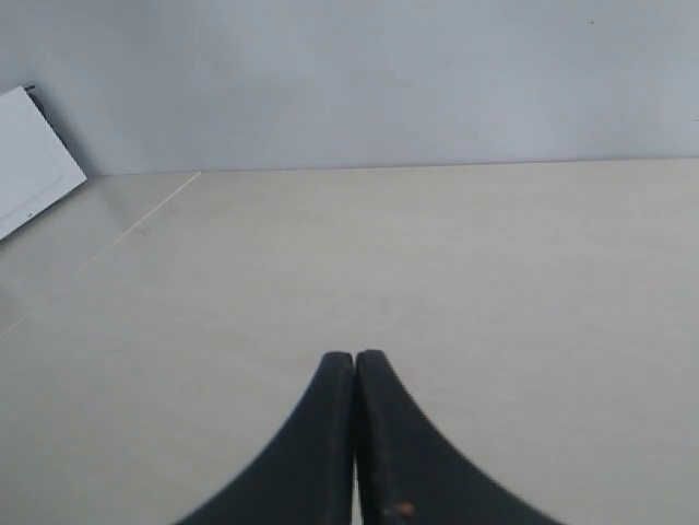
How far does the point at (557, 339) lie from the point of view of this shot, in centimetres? 46.9 centimetres.
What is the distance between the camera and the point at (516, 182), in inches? 27.0 inches.
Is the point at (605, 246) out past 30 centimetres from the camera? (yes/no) Yes.
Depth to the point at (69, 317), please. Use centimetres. 80.0 centimetres.
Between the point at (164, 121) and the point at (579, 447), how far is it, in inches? 37.3 inches.
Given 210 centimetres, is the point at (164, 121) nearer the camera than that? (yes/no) Yes.
